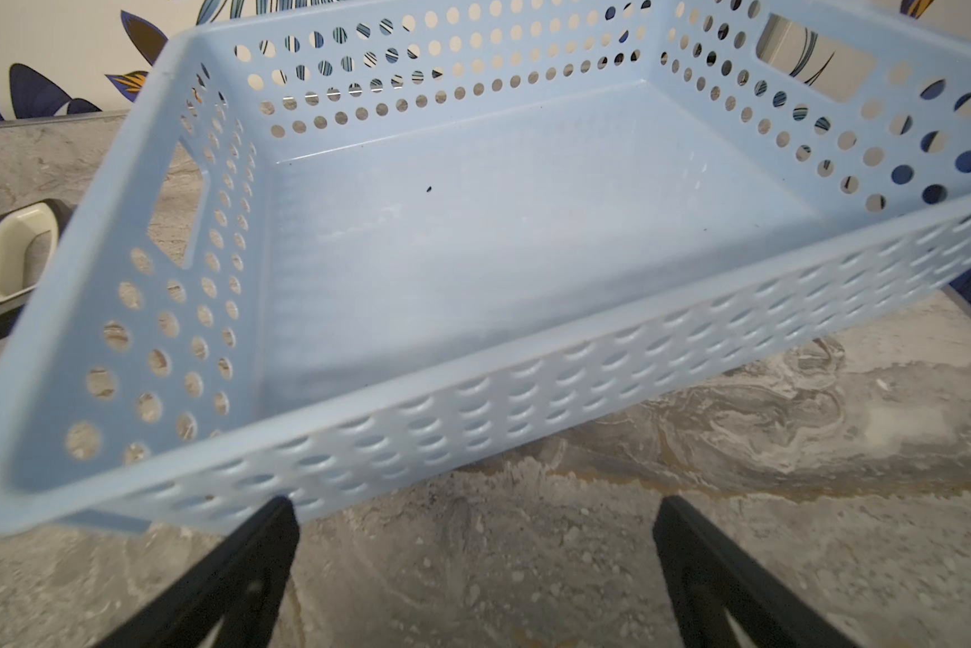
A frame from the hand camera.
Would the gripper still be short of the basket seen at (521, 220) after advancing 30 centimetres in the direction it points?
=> Nope
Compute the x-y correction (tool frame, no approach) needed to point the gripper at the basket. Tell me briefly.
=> Just 2.2 centimetres to the right and 2.9 centimetres up.
